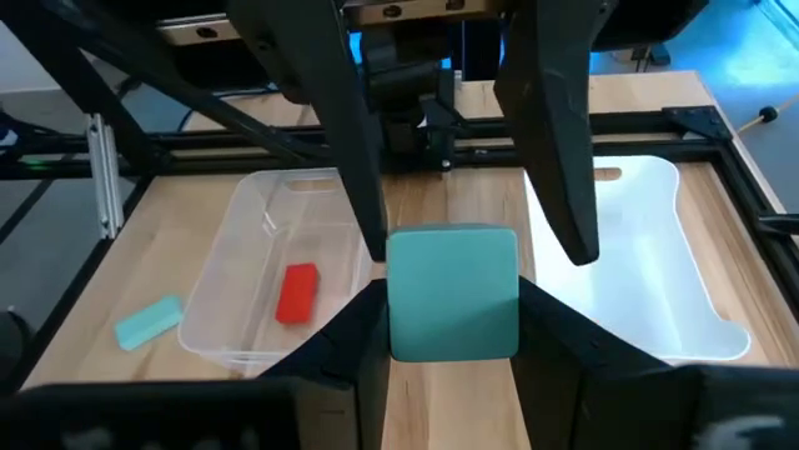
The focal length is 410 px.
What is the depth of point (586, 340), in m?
0.070
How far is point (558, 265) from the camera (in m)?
0.412
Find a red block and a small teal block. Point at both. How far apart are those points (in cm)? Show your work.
Red block: at (301, 280), depth: about 41.7 cm
Small teal block: at (453, 263), depth: about 9.3 cm
Gap in the image plane: about 12.9 cm
Depth gap = 41.7 - 9.3 = 32.4 cm
Straight-line distance = sqrt(gap in the image plane^2 + depth gap^2) = sqrt(12.9^2 + 32.4^2) = 34.9 cm
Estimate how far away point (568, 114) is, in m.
0.108
